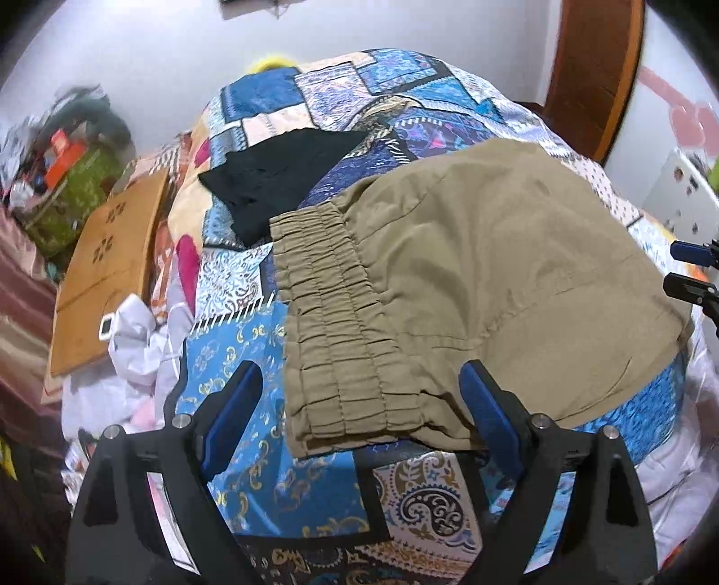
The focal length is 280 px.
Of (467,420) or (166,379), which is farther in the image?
(166,379)

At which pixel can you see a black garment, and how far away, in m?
(283, 180), 0.410 m

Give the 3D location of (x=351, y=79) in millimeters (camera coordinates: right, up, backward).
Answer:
(-26, 563, -584)

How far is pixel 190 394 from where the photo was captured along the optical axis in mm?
214

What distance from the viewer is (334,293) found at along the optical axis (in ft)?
0.478

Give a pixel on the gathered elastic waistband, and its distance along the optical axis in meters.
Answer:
[333, 324], 0.133 meters

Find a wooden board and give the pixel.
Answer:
(113,252)

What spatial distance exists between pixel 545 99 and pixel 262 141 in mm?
2425

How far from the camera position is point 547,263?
13.5 centimetres

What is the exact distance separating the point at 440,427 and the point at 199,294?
1.041ft

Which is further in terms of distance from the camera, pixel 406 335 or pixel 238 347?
pixel 238 347

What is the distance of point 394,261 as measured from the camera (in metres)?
0.149

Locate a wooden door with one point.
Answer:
(593, 72)

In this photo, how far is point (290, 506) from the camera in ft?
0.315

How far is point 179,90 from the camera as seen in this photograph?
89.9 centimetres

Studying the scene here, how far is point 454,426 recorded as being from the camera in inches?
4.09

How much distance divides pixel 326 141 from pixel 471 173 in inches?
14.70

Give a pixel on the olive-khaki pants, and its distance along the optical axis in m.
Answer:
(485,270), 0.139 m

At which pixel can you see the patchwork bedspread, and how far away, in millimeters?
(279, 468), 112 millimeters

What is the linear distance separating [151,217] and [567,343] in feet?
2.160

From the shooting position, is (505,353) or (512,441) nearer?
(512,441)

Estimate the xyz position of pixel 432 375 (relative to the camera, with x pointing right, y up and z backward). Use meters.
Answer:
(0.031, -0.037, -0.114)

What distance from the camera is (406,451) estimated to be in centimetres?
10.5
